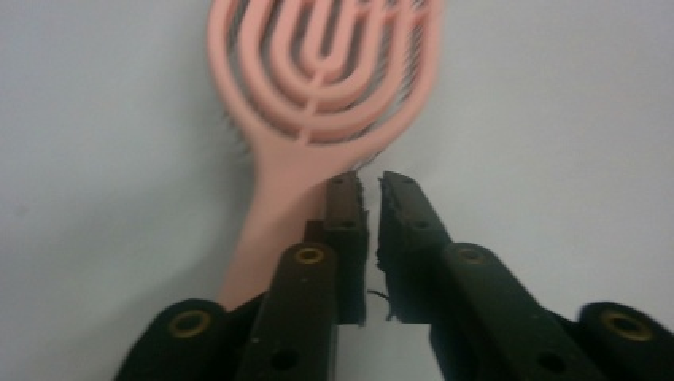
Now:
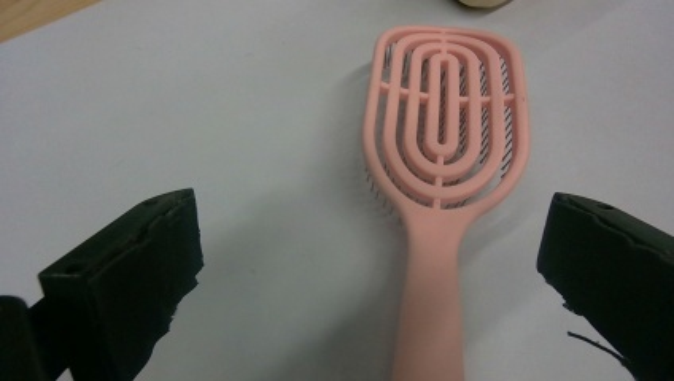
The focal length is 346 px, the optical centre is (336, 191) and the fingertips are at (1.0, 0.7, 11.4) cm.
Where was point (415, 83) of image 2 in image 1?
out of view
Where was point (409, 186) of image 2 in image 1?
[269, 109]
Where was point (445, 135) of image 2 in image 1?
[331, 47]
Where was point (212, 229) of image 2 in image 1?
out of view
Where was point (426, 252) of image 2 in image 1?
[276, 199]
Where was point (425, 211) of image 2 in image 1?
[285, 145]
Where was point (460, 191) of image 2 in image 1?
[340, 121]
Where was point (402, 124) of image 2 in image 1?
[272, 26]
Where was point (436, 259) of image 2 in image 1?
[289, 209]
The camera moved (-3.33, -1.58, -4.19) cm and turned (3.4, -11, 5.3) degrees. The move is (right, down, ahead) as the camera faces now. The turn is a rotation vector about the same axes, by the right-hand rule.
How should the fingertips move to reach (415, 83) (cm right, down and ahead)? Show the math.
Same point in image 1: out of view, so can't triangulate
Depth ≈ 16.6 cm
Right of the camera = (x - centre x) · depth / focal length = (415 - 336) · 16.6 / 346 = 3.8 cm
Down from the camera = (y - centre y) · depth / focal length = (83 - 191) · 16.6 / 346 = -5.2 cm
From the fingertips = (right, down, depth) - fingertips = (3.8, -5.2, 16.6) - (1.0, 0.7, 11.4) = (2.8, -5.9, 5.2) cm
Between the fingers? no
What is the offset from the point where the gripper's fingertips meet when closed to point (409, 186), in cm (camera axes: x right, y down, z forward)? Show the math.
Same point in image 1: (269, 109)
Lens distortion: small
With the camera's turn undone = (269, 109) rotated by (-3.4, 11, -5.3) degrees = (330, 135)
Shift in x = 330 - 409 = -79 px
Pixels from centre = 330 - 336 = -6 px
Depth = (focal length · move right - pixels from centre · move ahead) / shift = (346 · (-3.33) - (-6) · (-4.19)) / (-79) = (-1152.18 - 25.14) / (-79) = -1177.32 / (-79) = 14.9 cm
Right of the camera = (x - centre x) · depth / focal length = (409 - 336) · 14.9 / 346 = 3.1 cm
Down from the camera = (y - centre y) · depth / focal length = (186 - 191) · 14.9 / 346 = -0.2 cm
From the fingertips = (right, down, depth) - fingertips = (3.1, -0.2, 14.9) - (1.0, 0.7, 11.4) = (2.1, -0.9, 3.5) cm
Between the fingers? no
